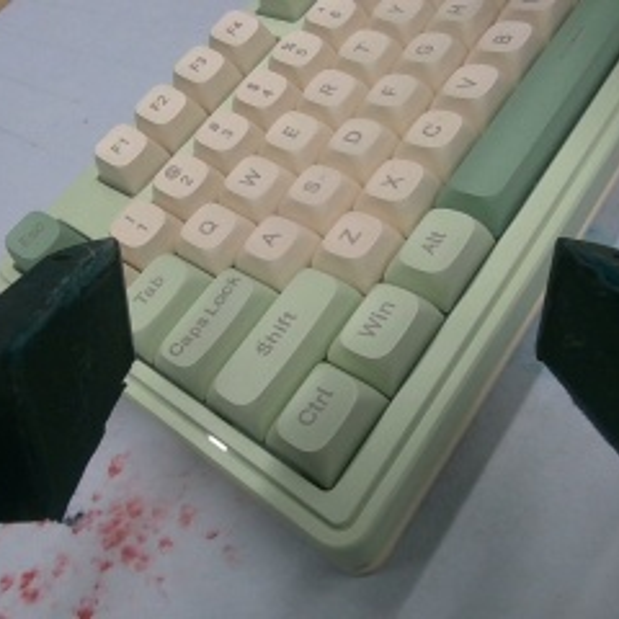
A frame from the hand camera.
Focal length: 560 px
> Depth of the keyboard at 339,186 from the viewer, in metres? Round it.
0.14 metres
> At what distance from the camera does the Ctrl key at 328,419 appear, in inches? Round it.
4 inches
